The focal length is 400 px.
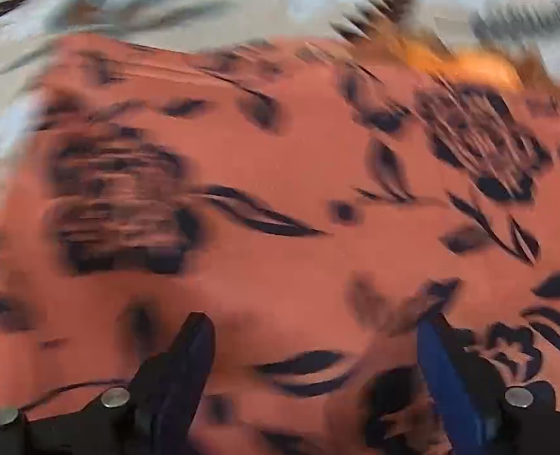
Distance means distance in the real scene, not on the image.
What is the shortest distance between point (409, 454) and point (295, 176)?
0.389ft

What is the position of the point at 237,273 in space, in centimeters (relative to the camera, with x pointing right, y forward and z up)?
(-1.6, 14.2, -1.7)

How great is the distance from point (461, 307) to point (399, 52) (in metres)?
0.170

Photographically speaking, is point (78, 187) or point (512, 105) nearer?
point (78, 187)

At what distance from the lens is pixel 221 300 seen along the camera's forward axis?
13.5 centimetres

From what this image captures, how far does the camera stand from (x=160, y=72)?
0.619 feet

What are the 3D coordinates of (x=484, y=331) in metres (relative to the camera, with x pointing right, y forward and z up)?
(0.075, 0.128, -0.039)

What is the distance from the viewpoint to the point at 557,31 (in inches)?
12.13

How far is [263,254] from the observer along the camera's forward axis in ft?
0.486

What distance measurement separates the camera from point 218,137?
0.577ft

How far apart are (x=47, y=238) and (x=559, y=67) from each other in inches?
15.88

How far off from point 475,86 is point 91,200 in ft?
0.697

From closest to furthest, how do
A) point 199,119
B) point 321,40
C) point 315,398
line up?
point 315,398, point 199,119, point 321,40

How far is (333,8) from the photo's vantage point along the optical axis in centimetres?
28.7

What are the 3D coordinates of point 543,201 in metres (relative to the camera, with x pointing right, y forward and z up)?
(0.131, 0.165, 0.012)

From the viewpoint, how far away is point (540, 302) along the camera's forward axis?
133 mm

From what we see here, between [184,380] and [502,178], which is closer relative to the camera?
[184,380]

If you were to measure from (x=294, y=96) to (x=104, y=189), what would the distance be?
0.337 ft

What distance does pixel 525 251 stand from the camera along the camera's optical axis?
14.9 cm

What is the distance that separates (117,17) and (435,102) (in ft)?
0.838

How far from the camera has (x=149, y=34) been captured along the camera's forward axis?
10.21 inches

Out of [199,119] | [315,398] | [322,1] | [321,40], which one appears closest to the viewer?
[315,398]
